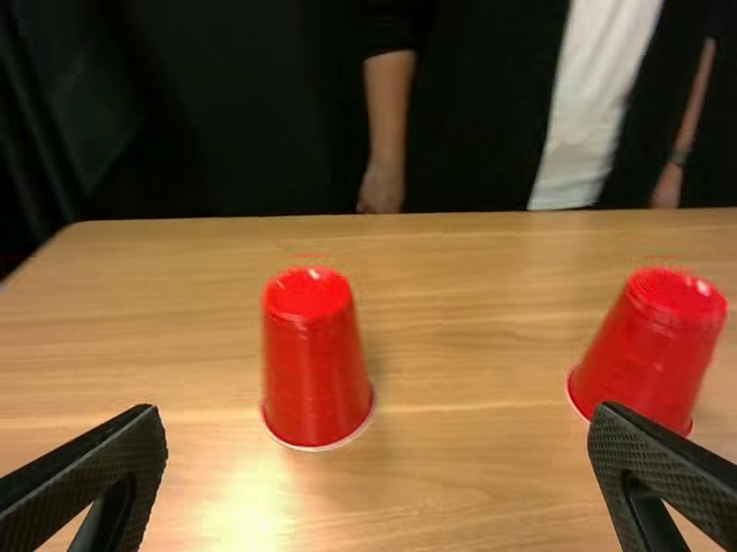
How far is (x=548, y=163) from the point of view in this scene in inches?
27.17

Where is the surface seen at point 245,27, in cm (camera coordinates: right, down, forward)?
(-18.0, -35.1, 63.4)

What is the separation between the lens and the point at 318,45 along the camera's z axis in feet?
2.183

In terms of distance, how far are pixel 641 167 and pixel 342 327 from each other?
25.44 inches

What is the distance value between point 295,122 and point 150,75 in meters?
0.213

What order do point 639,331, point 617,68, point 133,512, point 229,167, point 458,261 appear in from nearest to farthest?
point 133,512 → point 639,331 → point 458,261 → point 617,68 → point 229,167

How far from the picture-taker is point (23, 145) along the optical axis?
0.645m

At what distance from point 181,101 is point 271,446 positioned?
543 mm

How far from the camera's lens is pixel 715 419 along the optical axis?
35.8 cm

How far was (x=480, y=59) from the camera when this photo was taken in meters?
0.620

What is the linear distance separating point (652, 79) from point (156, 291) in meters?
0.726

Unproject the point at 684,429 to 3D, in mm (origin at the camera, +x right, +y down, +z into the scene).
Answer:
(238, 119, 339)

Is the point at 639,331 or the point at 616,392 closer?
the point at 639,331

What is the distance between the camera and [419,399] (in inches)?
14.80

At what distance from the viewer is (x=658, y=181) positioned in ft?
2.464

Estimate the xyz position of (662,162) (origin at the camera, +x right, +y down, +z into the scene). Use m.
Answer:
(0.468, -0.180, 0.718)

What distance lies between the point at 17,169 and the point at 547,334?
0.752 m

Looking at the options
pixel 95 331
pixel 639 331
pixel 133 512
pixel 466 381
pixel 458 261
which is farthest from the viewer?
pixel 458 261

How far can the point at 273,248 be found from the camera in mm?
575

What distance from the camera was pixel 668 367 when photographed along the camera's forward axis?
0.307 metres

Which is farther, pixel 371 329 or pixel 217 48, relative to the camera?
pixel 217 48

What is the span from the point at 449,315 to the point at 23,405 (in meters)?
0.387

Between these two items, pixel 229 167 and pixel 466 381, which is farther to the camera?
pixel 229 167
